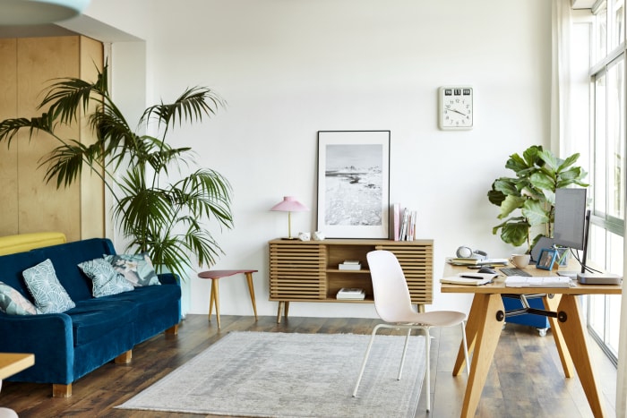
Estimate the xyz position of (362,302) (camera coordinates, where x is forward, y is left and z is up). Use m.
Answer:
(6.71, -0.44, -0.86)

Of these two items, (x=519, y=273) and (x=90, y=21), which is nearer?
(x=519, y=273)

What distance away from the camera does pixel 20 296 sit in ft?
15.3

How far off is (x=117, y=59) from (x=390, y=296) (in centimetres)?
415

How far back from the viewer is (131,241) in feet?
23.8

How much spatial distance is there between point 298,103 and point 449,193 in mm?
1696

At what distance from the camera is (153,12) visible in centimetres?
741

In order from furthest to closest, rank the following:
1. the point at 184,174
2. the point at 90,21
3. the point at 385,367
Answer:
the point at 184,174, the point at 90,21, the point at 385,367

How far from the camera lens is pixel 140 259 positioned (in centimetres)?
623

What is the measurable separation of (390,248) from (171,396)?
2.84 m

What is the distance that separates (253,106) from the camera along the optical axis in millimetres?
7273

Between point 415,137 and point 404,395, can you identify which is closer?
point 404,395

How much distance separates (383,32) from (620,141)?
2.52m

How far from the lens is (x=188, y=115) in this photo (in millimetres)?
7480

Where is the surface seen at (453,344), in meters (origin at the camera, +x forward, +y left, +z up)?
(5.96, -1.13, -1.09)

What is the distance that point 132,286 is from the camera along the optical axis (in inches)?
237

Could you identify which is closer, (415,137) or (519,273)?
(519,273)

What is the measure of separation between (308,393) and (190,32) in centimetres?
424

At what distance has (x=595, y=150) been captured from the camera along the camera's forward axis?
6.41 meters

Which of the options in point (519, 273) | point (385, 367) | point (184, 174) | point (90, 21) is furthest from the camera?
point (184, 174)

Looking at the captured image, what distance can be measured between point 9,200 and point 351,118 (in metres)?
3.30

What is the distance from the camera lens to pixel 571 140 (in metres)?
6.47

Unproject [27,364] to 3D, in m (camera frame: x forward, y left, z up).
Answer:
(2.60, 1.01, -0.55)
